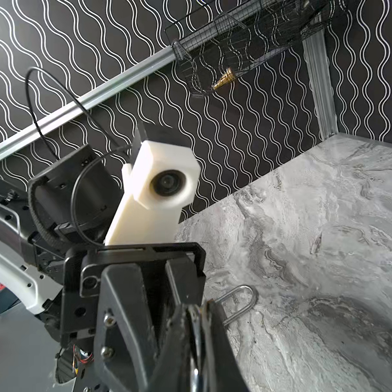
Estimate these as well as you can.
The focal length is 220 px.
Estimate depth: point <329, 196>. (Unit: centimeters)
about 47.9 centimeters
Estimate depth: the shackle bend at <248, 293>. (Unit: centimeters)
about 39.2 centimeters
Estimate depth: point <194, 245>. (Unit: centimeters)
about 18.2 centimeters
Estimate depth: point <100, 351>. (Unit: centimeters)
about 13.2 centimeters
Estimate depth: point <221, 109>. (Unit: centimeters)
about 62.8 centimeters
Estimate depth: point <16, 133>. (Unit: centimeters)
about 53.5 centimeters
